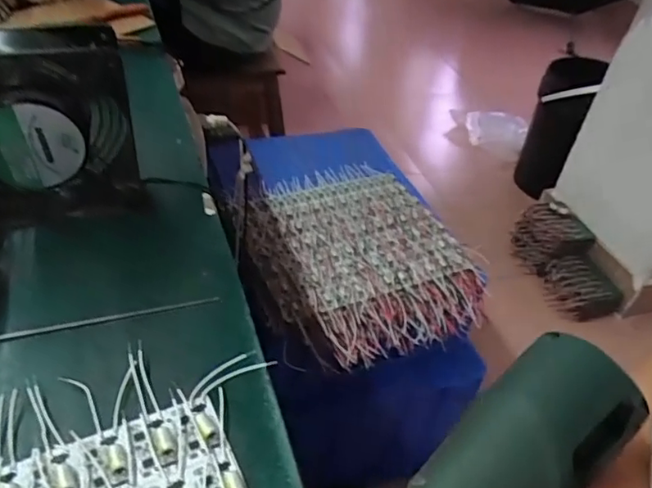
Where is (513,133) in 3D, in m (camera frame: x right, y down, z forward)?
(0.769, -0.454, 2.357)

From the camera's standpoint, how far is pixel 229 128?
669 mm

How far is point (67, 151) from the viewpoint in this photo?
36.0cm

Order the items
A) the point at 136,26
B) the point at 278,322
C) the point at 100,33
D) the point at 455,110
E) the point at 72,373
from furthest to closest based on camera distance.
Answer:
1. the point at 455,110
2. the point at 278,322
3. the point at 136,26
4. the point at 100,33
5. the point at 72,373

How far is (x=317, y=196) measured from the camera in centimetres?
93.6

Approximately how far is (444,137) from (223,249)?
7.287 feet

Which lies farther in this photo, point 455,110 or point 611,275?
point 455,110

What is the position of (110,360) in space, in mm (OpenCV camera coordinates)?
(-115, 62, 308)

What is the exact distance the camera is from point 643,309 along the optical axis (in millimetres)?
1568

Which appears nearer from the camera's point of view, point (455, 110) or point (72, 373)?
point (72, 373)

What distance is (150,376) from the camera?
30.3cm

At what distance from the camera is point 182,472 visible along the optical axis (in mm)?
269

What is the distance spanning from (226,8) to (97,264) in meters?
0.897

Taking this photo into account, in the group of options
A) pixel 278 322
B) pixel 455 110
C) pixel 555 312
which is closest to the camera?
pixel 278 322

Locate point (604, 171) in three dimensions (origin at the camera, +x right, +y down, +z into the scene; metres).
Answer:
(0.758, -0.197, 1.569)

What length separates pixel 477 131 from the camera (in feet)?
7.621

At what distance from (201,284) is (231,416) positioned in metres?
0.106

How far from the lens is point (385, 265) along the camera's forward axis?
80.4 centimetres

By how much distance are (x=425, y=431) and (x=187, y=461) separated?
744mm

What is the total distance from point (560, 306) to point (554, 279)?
0.078 m

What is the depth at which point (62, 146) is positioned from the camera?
35.8 centimetres

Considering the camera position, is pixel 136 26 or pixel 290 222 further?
pixel 290 222
